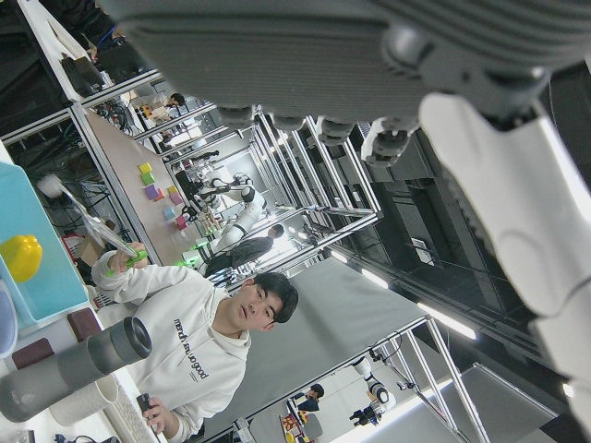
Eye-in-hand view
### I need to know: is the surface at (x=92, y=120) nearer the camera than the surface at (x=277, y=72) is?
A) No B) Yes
A)

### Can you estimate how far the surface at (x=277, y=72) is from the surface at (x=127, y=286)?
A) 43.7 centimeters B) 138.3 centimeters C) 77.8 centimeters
B)

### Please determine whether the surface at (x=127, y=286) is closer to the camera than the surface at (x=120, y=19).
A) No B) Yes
A)

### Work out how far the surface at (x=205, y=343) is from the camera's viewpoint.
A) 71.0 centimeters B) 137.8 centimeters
B)

